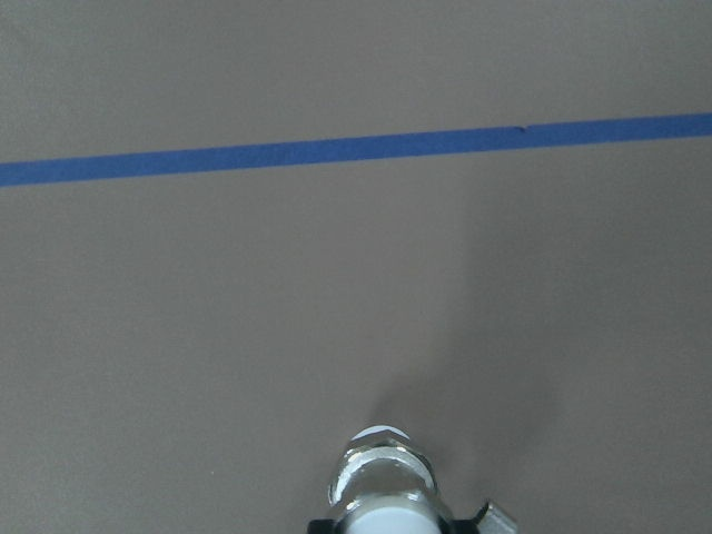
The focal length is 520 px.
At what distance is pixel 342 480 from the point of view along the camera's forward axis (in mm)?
189

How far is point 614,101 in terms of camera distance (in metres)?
0.23

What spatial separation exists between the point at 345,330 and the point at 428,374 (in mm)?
42

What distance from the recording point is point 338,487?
7.43 inches

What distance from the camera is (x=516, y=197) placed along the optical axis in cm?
22.9

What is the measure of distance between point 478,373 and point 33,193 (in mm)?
212

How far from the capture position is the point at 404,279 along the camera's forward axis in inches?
9.01

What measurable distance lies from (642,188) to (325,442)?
18.1cm

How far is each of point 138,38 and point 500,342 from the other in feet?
0.68

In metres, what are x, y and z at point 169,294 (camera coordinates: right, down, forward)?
(-0.082, 0.011, 0.228)

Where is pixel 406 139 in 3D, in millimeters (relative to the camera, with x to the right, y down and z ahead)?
(22, -57, 227)

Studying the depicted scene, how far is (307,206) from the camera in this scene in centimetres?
22.7

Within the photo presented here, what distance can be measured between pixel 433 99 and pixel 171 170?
0.12m

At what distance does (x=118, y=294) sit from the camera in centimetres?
22.7

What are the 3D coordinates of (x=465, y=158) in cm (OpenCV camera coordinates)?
(4.8, -4.9, 22.8)

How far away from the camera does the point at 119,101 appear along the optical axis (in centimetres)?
22.5

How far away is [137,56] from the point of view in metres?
0.23

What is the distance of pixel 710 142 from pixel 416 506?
0.20 metres
